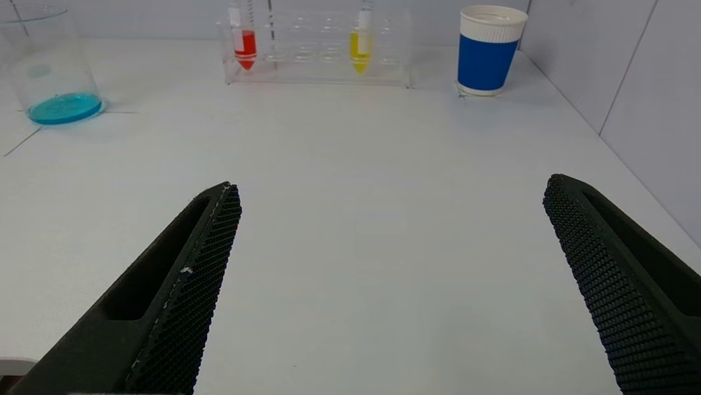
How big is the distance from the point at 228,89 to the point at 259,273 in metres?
0.320

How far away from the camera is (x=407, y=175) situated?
380 millimetres

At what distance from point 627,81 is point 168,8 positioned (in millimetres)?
636

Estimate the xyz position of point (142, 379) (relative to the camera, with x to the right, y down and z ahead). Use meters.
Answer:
(-0.034, 0.030, 0.069)

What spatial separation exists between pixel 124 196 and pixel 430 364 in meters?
0.277

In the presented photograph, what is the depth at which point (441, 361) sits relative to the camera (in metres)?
0.231

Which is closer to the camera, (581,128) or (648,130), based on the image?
(648,130)

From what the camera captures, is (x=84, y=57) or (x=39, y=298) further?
(x=84, y=57)

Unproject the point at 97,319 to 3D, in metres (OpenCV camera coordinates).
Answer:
(-0.047, 0.022, 0.077)

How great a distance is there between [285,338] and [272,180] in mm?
164

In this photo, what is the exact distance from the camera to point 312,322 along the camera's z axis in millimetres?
252

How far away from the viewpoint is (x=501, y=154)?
411 millimetres

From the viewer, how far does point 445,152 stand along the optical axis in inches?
16.29

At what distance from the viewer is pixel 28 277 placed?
0.280 metres

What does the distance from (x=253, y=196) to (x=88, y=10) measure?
539 millimetres

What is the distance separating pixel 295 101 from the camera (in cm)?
50.3

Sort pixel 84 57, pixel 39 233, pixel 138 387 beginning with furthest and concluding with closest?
pixel 84 57, pixel 39 233, pixel 138 387

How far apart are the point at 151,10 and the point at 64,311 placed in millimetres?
560

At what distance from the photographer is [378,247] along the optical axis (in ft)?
0.999

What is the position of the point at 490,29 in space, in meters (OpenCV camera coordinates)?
(0.156, -0.186, 0.466)

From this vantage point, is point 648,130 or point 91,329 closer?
point 91,329

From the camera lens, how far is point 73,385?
0.064 m

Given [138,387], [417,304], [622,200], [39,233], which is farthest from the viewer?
[622,200]
